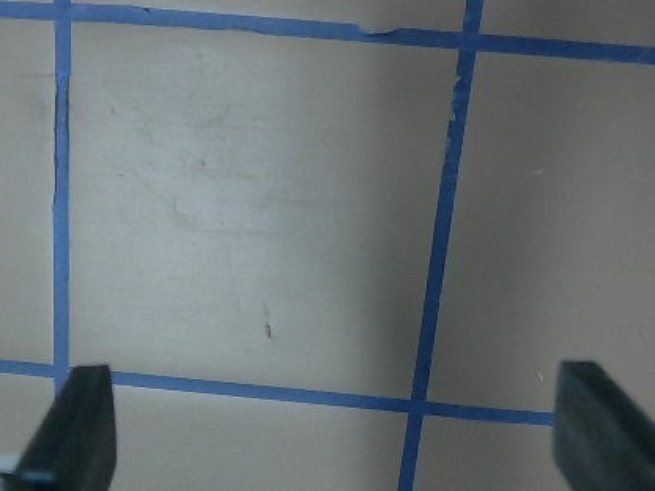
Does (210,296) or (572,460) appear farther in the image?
(210,296)

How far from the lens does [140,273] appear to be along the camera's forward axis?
47.1cm

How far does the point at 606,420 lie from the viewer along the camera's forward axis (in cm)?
12.5

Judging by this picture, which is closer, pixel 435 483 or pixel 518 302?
pixel 518 302

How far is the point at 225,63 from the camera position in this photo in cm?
43.0

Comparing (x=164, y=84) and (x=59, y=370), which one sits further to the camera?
(x=59, y=370)

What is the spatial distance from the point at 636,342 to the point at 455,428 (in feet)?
0.420

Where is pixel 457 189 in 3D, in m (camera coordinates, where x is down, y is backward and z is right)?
(-0.034, -0.454, 0.079)

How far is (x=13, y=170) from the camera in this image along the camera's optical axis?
0.449 meters

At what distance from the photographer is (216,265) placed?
0.469 metres

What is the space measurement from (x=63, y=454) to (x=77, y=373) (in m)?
0.027

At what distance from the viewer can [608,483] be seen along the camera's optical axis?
0.126m

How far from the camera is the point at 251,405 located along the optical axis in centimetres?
49.9

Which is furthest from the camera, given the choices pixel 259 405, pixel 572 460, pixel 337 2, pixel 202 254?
pixel 259 405

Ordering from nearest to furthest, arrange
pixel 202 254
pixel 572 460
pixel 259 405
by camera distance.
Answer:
pixel 572 460
pixel 202 254
pixel 259 405

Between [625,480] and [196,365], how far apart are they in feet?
1.302

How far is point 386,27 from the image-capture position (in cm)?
42.4

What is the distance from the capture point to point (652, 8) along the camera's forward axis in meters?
0.421

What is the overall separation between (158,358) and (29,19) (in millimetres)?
229

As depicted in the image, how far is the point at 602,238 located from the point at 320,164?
17.9cm

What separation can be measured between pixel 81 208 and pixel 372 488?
27.2cm

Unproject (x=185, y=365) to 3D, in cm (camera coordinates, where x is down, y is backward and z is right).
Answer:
(8.0, -49.1, -9.5)

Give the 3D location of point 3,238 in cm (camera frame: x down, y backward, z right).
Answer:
(-0.4, -46.3, -20.8)
